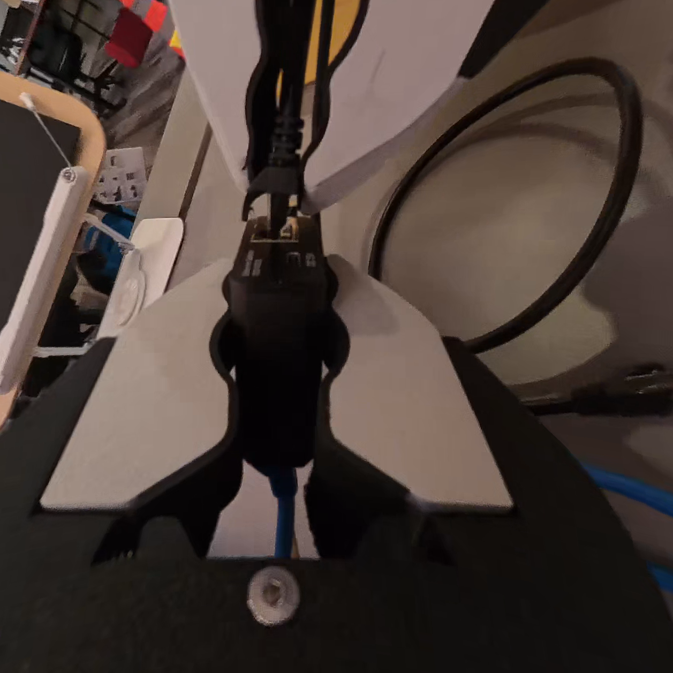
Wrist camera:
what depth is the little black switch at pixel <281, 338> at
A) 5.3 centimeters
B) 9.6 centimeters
B
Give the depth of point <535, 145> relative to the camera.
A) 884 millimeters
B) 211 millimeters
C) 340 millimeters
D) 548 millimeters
B
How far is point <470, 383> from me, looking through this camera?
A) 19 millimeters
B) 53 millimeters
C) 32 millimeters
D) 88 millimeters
D
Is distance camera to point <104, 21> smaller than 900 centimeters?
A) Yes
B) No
A
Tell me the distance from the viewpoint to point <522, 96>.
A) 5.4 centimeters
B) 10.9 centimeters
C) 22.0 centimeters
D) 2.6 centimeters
C
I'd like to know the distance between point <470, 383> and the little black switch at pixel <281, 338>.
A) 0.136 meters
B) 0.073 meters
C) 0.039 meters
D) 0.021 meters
C
